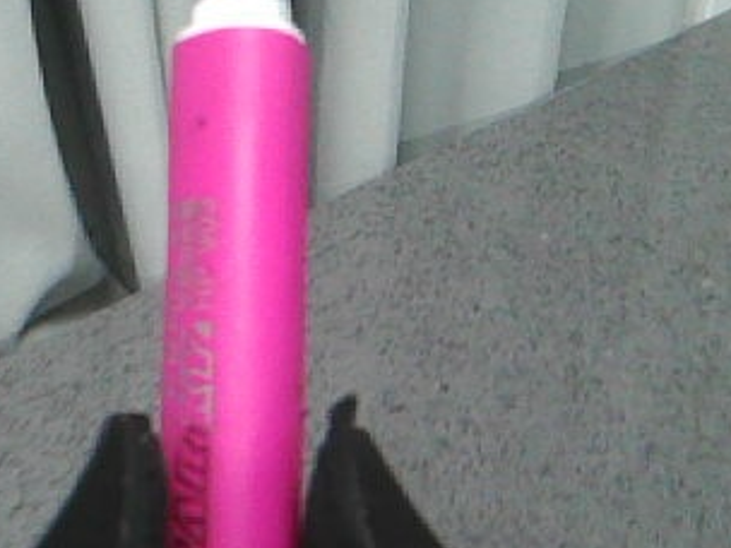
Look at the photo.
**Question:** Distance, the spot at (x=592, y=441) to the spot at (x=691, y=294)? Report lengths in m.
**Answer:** 0.094

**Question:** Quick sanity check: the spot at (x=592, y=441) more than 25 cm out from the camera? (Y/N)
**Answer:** Y.

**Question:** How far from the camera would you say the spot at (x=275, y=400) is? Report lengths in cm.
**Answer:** 10.8

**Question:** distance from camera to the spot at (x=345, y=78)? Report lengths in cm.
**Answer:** 51.5

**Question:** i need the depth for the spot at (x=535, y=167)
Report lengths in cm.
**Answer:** 54.5

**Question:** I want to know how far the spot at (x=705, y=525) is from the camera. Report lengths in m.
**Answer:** 0.382

